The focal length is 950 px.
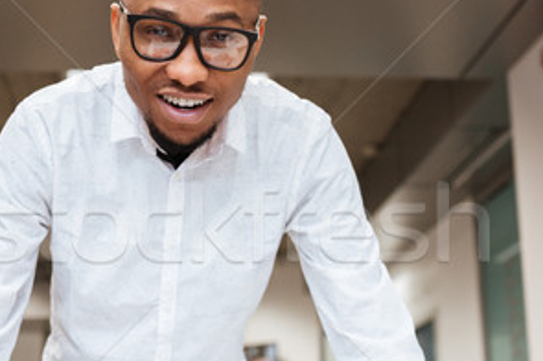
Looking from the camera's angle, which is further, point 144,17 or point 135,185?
point 135,185

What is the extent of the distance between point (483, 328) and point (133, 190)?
4.32 meters

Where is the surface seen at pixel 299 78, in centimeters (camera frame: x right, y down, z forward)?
(13, -50, 470)

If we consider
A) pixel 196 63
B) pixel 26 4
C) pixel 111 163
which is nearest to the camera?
pixel 196 63

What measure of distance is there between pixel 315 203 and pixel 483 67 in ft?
9.66

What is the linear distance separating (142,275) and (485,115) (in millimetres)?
3542

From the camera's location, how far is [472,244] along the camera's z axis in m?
5.37

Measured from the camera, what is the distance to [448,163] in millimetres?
5035

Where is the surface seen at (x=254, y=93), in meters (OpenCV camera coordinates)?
(-0.02, -0.11, 1.19)

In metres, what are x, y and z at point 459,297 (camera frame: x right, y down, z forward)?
(1.08, 0.67, 5.50)

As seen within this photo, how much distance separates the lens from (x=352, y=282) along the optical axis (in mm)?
1083

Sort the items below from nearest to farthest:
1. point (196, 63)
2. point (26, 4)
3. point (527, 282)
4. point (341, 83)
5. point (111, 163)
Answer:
point (196, 63) < point (111, 163) < point (26, 4) < point (527, 282) < point (341, 83)

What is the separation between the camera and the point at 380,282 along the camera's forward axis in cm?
108

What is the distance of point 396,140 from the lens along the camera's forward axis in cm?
549

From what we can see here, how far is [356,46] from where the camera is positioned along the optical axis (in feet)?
12.0

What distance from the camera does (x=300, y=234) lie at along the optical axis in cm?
116

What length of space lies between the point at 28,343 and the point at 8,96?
12.5ft

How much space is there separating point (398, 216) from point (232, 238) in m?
5.05

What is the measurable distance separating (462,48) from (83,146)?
9.31ft

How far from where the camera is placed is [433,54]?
3.77m

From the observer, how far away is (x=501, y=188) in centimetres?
497

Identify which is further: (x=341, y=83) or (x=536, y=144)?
(x=341, y=83)

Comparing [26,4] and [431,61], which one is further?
[431,61]
